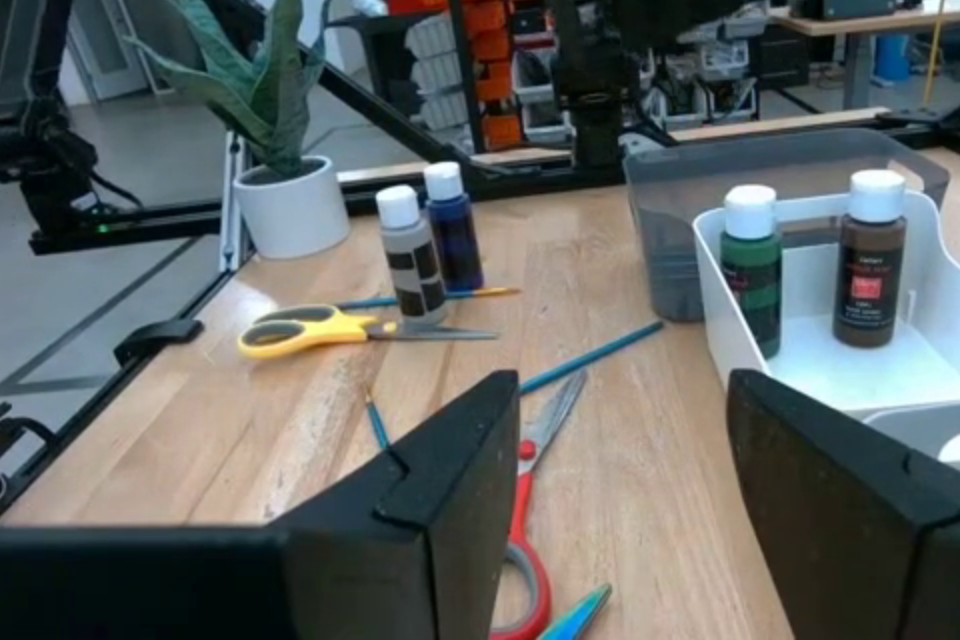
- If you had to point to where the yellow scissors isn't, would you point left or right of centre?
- right
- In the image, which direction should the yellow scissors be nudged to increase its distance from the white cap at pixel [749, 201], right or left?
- left
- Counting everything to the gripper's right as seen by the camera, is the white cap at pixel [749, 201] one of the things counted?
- yes
